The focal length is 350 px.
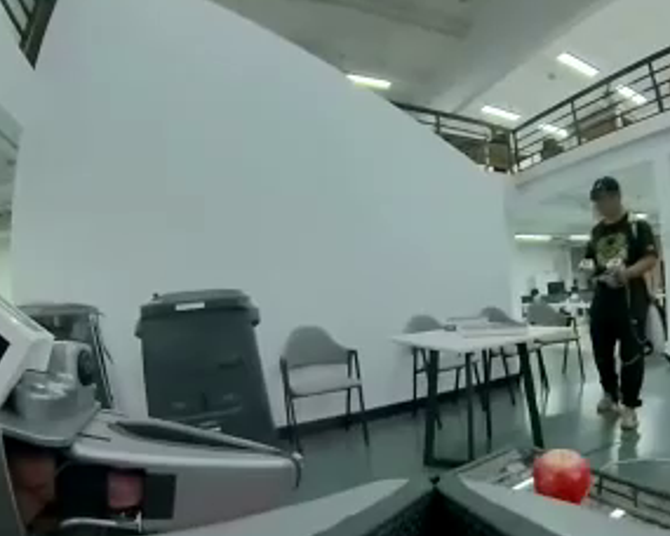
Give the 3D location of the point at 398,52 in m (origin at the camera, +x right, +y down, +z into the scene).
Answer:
(1.040, -4.220, 6.444)

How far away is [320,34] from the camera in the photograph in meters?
6.014

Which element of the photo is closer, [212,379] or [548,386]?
[212,379]

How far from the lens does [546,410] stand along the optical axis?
2.200 metres

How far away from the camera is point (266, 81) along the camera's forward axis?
2633mm

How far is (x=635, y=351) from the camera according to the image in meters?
1.656

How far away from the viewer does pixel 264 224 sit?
2530mm

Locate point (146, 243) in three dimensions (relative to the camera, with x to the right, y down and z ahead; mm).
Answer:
(-1225, -172, 2320)

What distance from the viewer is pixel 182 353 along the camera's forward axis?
165.2cm

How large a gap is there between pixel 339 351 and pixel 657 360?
3385 millimetres

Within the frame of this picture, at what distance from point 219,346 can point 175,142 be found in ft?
5.003

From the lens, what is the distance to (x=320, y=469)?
1.885 m

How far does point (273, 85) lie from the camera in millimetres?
2645

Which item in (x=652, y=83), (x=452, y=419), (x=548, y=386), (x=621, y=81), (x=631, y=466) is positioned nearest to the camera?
(x=631, y=466)

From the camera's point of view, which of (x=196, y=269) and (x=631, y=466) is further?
(x=196, y=269)

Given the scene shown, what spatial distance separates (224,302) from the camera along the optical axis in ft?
5.671

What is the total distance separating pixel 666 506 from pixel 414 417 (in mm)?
2370

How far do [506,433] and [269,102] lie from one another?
2.856 metres

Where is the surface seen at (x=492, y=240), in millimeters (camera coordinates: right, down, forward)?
(1494, -287, 3194)

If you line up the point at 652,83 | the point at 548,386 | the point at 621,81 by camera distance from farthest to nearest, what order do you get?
the point at 621,81 → the point at 652,83 → the point at 548,386

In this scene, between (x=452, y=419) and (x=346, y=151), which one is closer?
(x=452, y=419)

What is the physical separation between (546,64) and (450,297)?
590.6cm

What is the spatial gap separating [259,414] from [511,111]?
843.6cm
